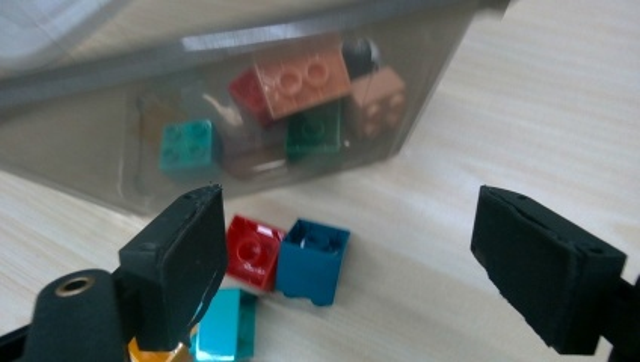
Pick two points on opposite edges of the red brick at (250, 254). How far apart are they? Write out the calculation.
Real size ≈ 3.2 cm
Endpoints: (245, 282), (258, 222)
Apparent size = √((258 − 245)² + (282 − 222)²) = 61 px
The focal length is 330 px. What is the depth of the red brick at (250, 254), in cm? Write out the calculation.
Depth = focal length × real size / apparent size = 330 × 3.2 / 61 = 17.3 cm
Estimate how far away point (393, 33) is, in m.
0.109
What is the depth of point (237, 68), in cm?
9.2
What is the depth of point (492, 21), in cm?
26.0
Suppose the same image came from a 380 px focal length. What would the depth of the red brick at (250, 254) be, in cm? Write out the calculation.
Depth = focal length × real size / apparent size = 380 × 3.2 / 61 = 19.9 cm
